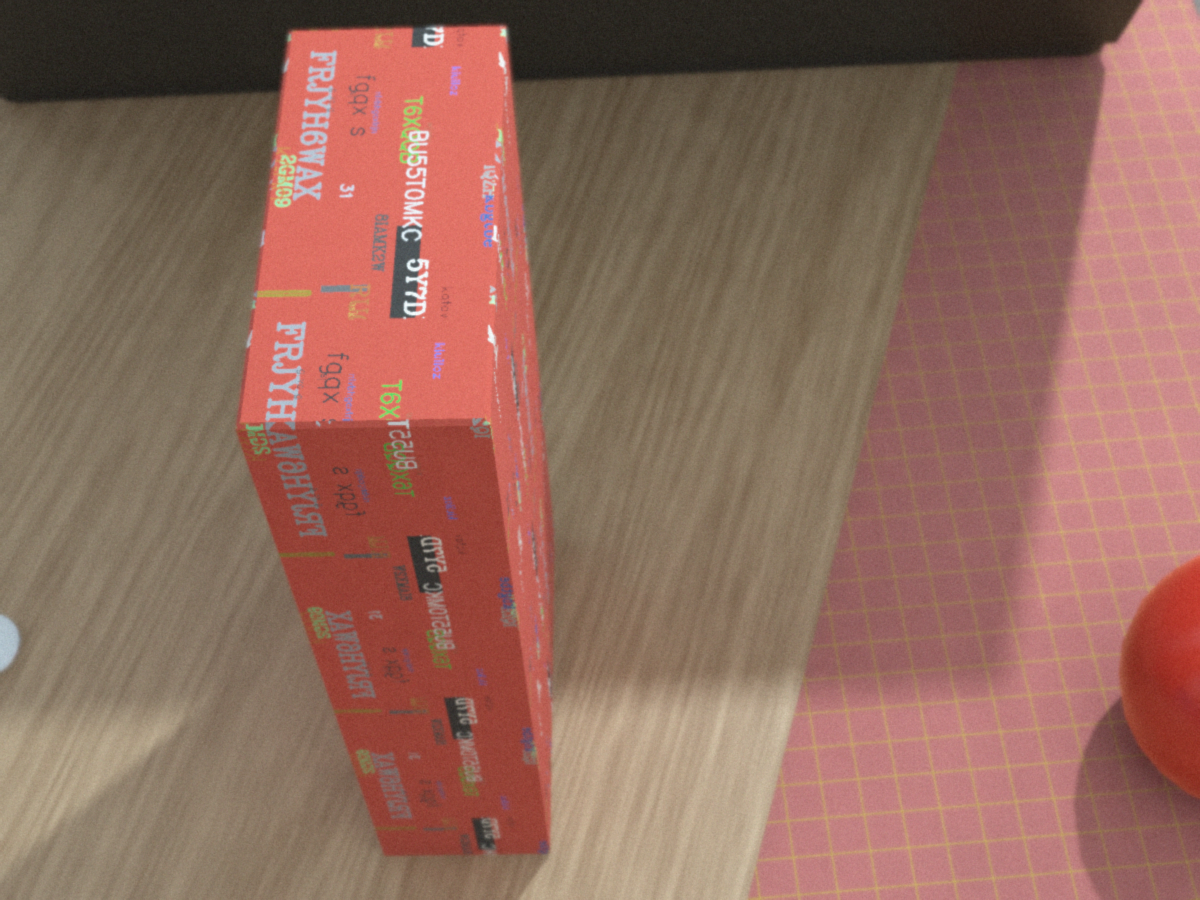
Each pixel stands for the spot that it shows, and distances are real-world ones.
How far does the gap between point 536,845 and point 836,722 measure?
3.12 inches

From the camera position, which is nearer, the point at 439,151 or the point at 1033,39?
the point at 439,151

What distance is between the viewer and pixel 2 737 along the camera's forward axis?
43.3 cm

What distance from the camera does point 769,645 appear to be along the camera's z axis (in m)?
0.441

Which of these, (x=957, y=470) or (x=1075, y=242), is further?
(x=1075, y=242)

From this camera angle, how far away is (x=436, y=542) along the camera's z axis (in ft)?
0.970

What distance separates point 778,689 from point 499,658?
0.402 ft

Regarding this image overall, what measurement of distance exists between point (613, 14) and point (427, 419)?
0.894 ft

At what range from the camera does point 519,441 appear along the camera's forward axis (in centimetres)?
33.2

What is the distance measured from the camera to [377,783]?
0.378 meters

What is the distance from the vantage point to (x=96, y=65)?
52.9cm

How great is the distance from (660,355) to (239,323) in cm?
11.9

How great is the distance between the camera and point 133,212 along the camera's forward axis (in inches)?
20.74

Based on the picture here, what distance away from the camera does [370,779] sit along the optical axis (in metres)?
0.376

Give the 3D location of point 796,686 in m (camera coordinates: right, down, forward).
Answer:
(0.048, 0.058, 0.434)

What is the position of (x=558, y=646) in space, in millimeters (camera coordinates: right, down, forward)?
(-10, 49, 442)
